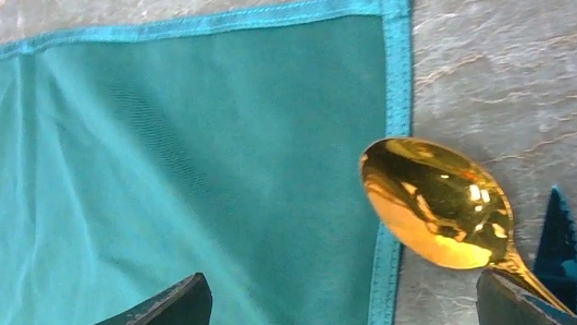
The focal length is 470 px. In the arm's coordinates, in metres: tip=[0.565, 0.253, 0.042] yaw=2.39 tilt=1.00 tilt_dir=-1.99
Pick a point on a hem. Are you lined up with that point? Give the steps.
Hem: at (382, 297)
Spot straight below the gripper: (377, 279)
Gap right in the image ≈ 0.002 m
Gap up in the image ≈ -0.006 m
Image right, in the arm's axes = (cos(yaw), sin(yaw)) = (cos(2.39), sin(2.39)) = (-0.731, 0.683)
Image up, in the arm's axes = (-sin(yaw), cos(yaw)) = (-0.683, -0.731)
Move = gap right × image right + gap up × image up = 0.002 × (-0.731, 0.683) + (-0.006) × (-0.683, -0.731) = (0.003, 0.006) m
Target = tip + move = (0.565, 0.253) + (0.003, 0.006) = (0.568, 0.259) m
Distance to move = √(0.003² + 0.006²) = 0.007 m
Lined up (within 0.02 m)? 0.007 < 0.02, so yes
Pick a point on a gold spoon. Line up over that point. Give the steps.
Gold spoon: at (438, 202)
Spot straight below the gripper: (377, 279)
Gap right in the image ≈ 0.028 m
Gap up in the image ≈ 0.025 m
Image right, in the arm's axes = (cos(yaw), sin(yaw)) = (cos(2.39), sin(2.39)) = (-0.731, 0.683)
Image up, in the arm's axes = (-sin(yaw), cos(yaw)) = (-0.683, -0.731)
Move = gap right × image right + gap up × image up = 0.028 × (-0.731, 0.683) + 0.025 × (-0.683, -0.731) = (-0.038, 0.001) m
Target = tip + move = (0.565, 0.253) + (-0.038, 0.001) = (0.527, 0.254) m
Distance to move = √((-0.038)² + 0.001²) = 0.038 m
Lined up to begin with (within 0.02 m)? 0.038 ≥ 0.02, so no
